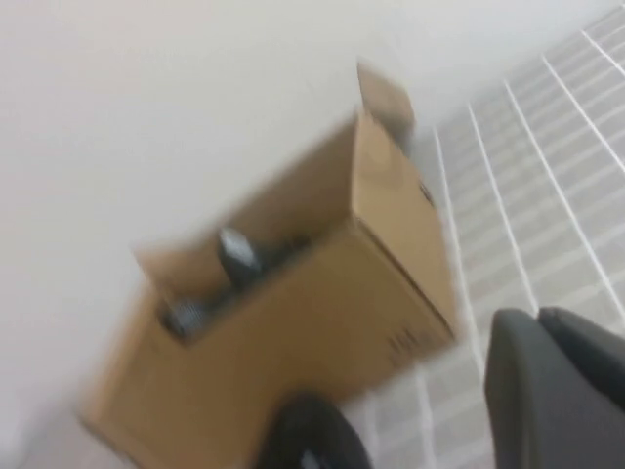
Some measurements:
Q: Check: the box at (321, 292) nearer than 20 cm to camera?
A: No
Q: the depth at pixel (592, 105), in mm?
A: About 547 mm
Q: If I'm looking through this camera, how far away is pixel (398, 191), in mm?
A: About 490 mm
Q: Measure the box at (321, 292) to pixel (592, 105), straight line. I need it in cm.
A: About 32.5 cm
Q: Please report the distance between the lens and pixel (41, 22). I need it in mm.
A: About 765 mm
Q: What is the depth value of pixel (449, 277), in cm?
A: About 49.0 cm
